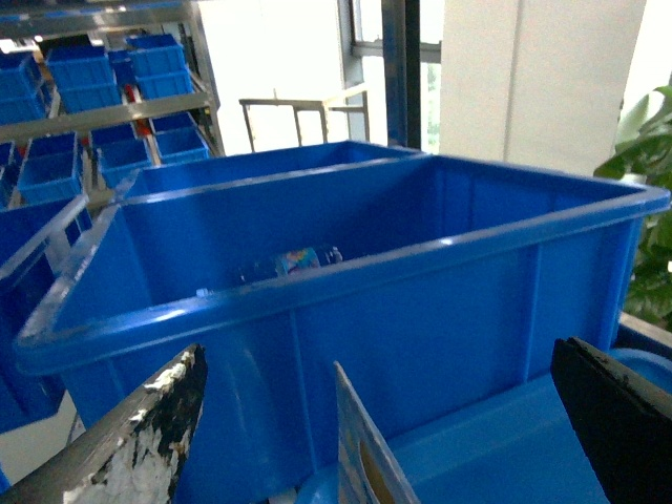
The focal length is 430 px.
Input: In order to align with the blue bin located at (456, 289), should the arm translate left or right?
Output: right
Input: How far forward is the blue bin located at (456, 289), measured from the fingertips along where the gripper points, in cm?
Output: 17.5
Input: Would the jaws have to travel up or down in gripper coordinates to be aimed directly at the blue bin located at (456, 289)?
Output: down
